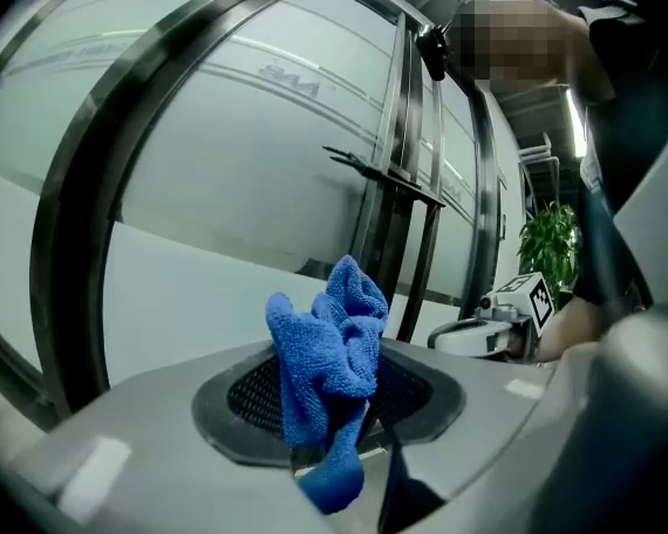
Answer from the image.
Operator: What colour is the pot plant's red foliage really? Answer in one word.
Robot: Green
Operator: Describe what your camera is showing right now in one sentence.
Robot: A crumpled blue cloth is held up in front of a gripper, with dark-framed frosted panels behind it and, on the right, a person with a blurred face, a leafy plant and a white device bearing black-and-white square markers.
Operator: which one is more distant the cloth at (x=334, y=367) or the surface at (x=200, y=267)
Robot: The surface at (x=200, y=267) is deeper.
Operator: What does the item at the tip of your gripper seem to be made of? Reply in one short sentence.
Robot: It seems to be made of soft, fuzzy fabric, like microfibre or terry.
